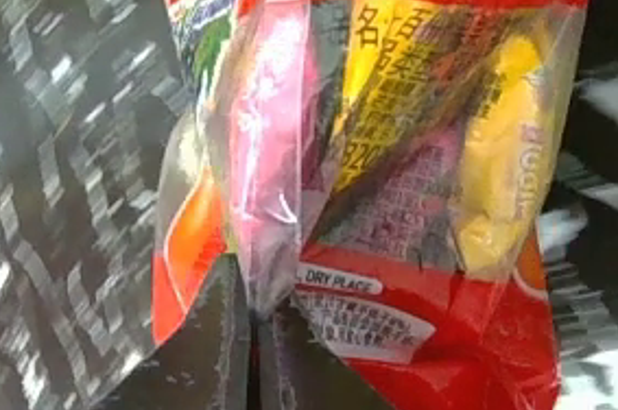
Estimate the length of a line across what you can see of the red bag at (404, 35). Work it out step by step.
Actual size ~ 7.0 cm
Edges: (170, 16), (575, 49)
Apparent size = sqrt((575 - 170)**2 + (49 - 16)**2) = 406 px
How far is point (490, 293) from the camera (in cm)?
13.6
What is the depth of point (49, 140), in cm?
37.8
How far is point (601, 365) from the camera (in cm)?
21.5
